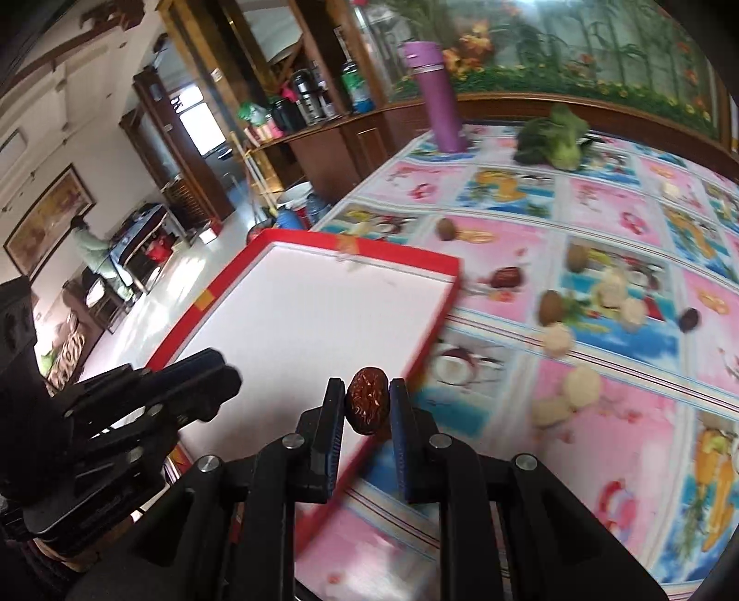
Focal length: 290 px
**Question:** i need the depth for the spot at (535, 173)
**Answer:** Around 31.9 cm.

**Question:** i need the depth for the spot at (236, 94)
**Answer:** Around 136.8 cm.

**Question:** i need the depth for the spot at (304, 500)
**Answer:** Around 6.4 cm.

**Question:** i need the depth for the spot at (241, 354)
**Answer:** Around 25.3 cm.

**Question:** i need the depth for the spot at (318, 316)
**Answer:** Around 25.6 cm.

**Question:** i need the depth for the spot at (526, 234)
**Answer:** Around 24.8 cm.

